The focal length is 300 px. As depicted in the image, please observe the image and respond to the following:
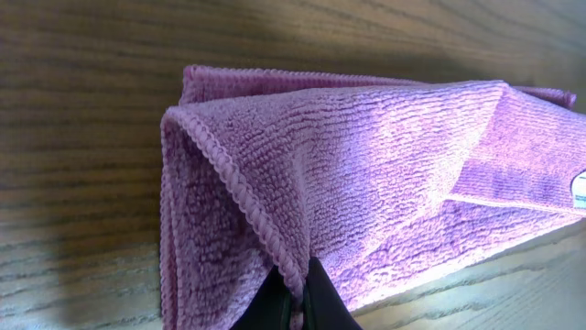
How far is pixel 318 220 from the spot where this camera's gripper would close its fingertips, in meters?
0.02

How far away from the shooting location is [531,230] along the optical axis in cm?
20.3

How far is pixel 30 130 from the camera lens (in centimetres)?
9.0

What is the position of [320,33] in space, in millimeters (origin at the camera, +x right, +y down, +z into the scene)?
(12, -63, 140)

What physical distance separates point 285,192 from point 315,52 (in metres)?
0.08

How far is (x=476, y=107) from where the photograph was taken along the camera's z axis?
6.25 inches

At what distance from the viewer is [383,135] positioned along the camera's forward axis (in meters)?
0.13

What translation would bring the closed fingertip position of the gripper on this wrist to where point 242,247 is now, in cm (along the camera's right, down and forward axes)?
(-1.8, -0.5, 1.0)

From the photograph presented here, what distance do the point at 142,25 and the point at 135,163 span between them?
0.05m

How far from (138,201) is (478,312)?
236 mm

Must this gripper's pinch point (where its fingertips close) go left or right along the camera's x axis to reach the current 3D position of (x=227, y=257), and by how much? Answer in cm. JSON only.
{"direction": "left", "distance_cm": 2.3}

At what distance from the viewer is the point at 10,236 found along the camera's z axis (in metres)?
0.09

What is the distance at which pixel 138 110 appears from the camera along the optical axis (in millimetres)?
104

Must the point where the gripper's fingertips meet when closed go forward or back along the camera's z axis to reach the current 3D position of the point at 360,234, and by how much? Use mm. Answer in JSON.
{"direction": "forward", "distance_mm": 31}

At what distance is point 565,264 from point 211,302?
0.34 meters

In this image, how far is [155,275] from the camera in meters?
0.11

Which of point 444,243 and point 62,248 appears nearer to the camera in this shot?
point 62,248

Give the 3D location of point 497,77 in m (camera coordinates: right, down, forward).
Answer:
(0.148, -0.065, 0.216)

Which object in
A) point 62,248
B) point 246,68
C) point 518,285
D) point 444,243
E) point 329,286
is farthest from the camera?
point 518,285

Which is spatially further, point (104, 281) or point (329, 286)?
point (104, 281)

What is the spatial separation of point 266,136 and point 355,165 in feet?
0.15

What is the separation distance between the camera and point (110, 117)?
0.10 m

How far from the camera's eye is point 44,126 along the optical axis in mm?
92

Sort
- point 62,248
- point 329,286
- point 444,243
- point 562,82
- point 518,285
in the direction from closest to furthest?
1. point 329,286
2. point 62,248
3. point 444,243
4. point 518,285
5. point 562,82

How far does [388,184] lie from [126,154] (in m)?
0.11

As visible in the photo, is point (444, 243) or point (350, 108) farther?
point (444, 243)

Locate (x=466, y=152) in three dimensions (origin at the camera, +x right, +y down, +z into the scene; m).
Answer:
(0.098, -0.008, 0.170)
